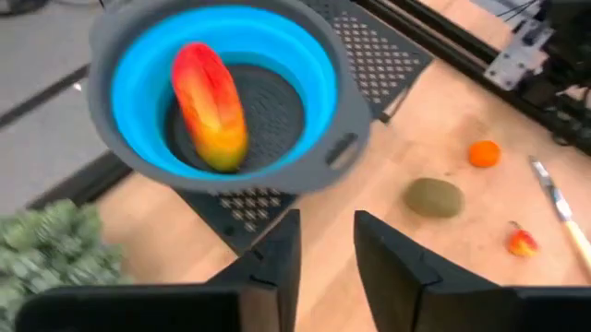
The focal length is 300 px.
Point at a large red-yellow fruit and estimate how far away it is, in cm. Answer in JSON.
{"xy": [209, 105], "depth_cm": 24.0}
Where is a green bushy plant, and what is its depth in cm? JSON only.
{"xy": [51, 249], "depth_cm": 26.6}
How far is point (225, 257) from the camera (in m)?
0.383
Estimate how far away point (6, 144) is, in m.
1.336
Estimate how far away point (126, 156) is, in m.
0.199
